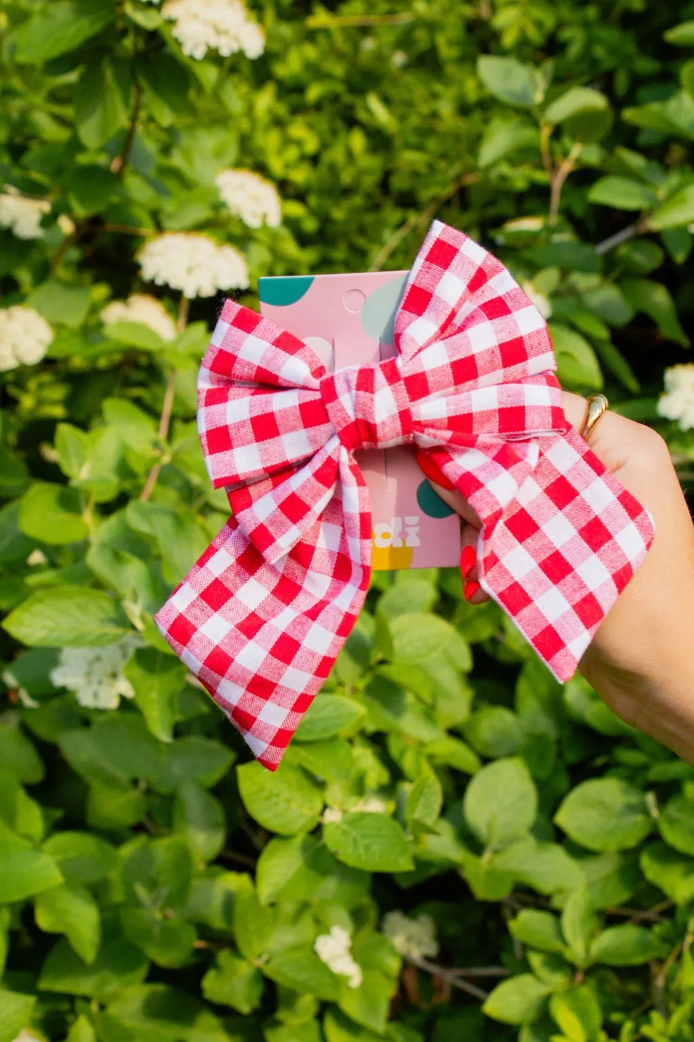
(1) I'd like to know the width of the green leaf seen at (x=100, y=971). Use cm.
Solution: 3.9 cm
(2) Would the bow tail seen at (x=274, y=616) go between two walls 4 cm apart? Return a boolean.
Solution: false
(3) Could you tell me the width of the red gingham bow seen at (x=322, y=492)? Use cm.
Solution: 17.1 cm
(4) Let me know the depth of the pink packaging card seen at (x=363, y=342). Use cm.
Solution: 41.4 cm
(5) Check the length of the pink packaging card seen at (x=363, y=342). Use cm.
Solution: 11.9 cm
